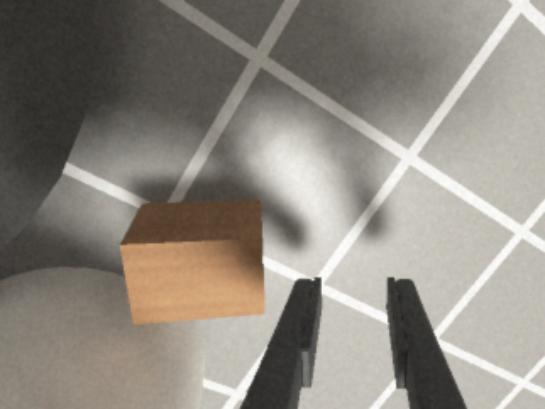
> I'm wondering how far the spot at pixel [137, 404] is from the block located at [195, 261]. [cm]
approximately 4 centimetres
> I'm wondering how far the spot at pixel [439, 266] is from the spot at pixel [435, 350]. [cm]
approximately 8 centimetres
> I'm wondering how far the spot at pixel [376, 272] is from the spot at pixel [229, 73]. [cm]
approximately 9 centimetres
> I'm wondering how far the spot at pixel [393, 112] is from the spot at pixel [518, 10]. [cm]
approximately 5 centimetres
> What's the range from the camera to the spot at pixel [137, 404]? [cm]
approximately 12 centimetres
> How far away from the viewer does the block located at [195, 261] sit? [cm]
approximately 13 centimetres
